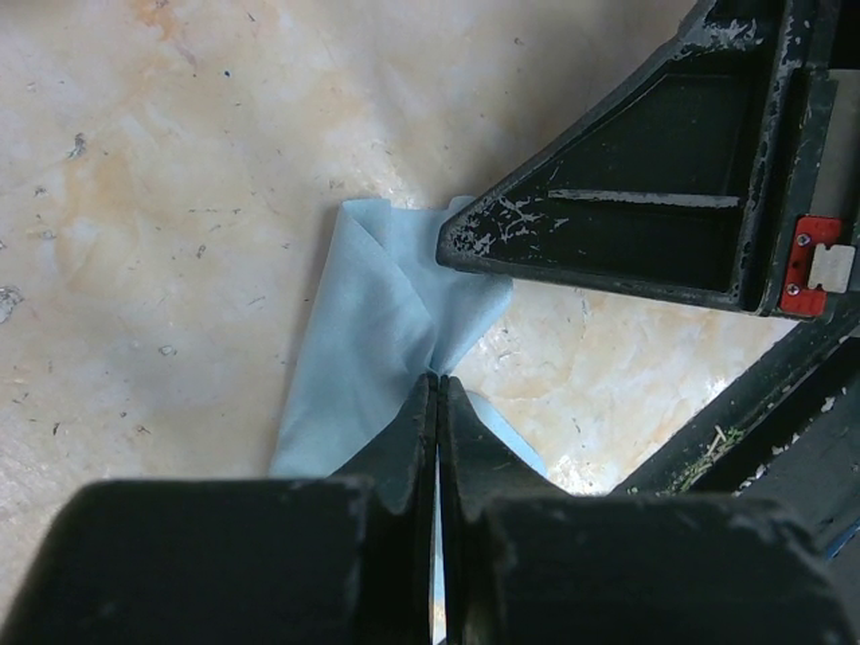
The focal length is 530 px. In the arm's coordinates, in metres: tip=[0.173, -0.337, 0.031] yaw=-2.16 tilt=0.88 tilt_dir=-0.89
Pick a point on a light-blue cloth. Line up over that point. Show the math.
Light-blue cloth: at (395, 316)
Going straight down, the gripper lands at: (419, 381)
Error right in the picture ≈ -0.009 m
Error up in the picture ≈ 0.021 m
Picture right, in the arm's axes = (cos(yaw), sin(yaw)) = (cos(-2.16), sin(-2.16)) = (-0.556, -0.831)
Picture up, in the arm's axes = (-sin(yaw), cos(yaw)) = (0.831, -0.556)
Move = error right × picture right + error up × picture up = -0.009 × (-0.556, -0.831) + 0.021 × (0.831, -0.556) = (0.022, -0.004) m
Target = tip + move = (0.173, -0.337) + (0.022, -0.004) = (0.195, -0.341) m
Length of the move = √(0.022² + (-0.004)²) = 0.022 m
Lined up before the move (within 0.02 m)? 0.022 ≥ 0.02, so no
